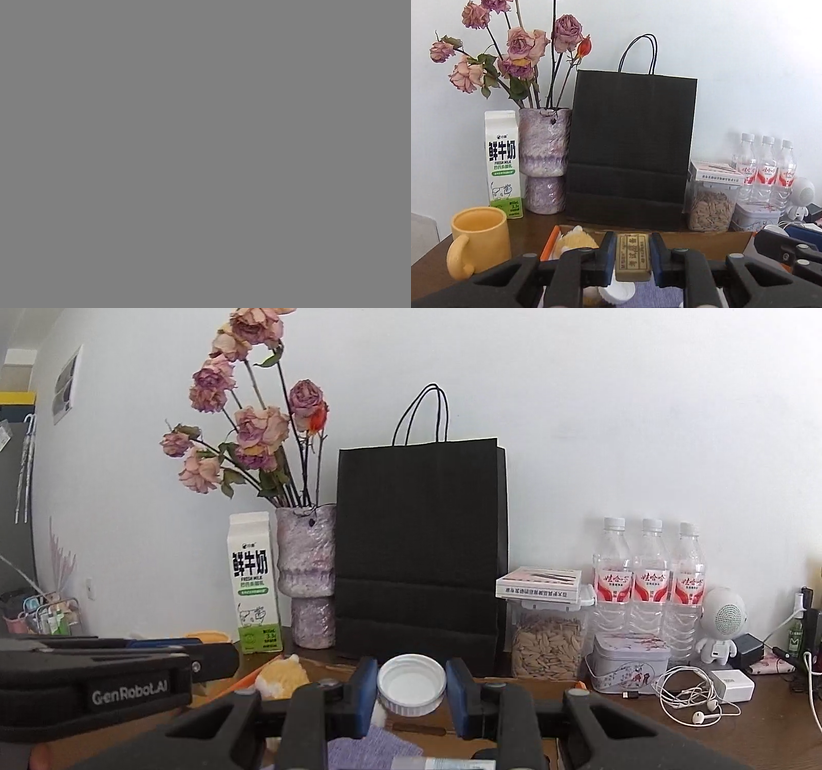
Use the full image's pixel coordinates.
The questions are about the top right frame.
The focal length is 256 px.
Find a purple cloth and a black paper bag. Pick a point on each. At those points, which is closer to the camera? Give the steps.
Purple cloth: pixel (655, 295), depth ≈ 29.0 cm
Black paper bag: pixel (631, 152), depth ≈ 52.5 cm
Comparison: 29.0 < 52.5
Closer: purple cloth
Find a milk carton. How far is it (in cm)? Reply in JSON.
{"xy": [503, 164], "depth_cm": 48.1}
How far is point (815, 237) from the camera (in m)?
0.149
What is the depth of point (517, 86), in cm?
48.7
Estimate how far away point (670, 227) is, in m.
0.553
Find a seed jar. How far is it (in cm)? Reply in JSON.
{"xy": [711, 202], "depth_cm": 53.5}
